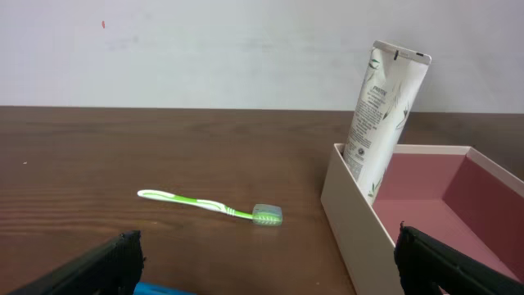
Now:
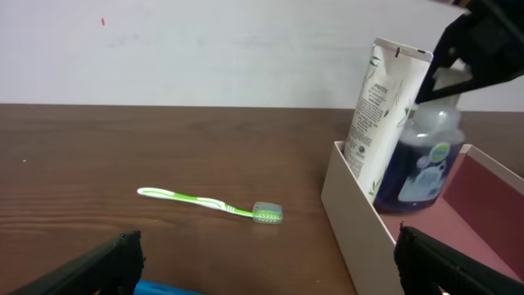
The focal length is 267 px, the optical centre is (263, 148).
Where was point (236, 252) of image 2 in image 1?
[236, 254]
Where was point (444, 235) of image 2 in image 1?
[443, 237]
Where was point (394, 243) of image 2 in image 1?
[393, 245]
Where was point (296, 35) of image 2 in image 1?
[296, 38]
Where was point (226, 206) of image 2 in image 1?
[226, 209]
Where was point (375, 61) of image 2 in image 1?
[374, 63]
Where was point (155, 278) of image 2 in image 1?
[155, 280]
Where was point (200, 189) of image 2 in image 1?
[199, 191]
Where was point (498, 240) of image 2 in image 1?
[497, 242]
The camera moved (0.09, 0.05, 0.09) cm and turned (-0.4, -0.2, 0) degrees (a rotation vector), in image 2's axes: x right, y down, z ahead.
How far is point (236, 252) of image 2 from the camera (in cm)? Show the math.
Same point in image 1: (236, 254)
Lens distortion: small
Corrected for the turn = (236, 254) rotated by (0.4, 0.2, 0) degrees = (237, 252)
Parallax in x = 237 - 236 = 1 px, too small to triangulate
Depth ~ 28.6 cm
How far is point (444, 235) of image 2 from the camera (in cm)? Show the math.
Same point in image 1: (443, 237)
Lens distortion: small
Corrected for the turn = (443, 237) rotated by (0.4, 0.2, 0) degrees = (444, 235)
Parallax in x = 444 - 444 = 0 px, too small to triangulate
Depth ~ 32.6 cm
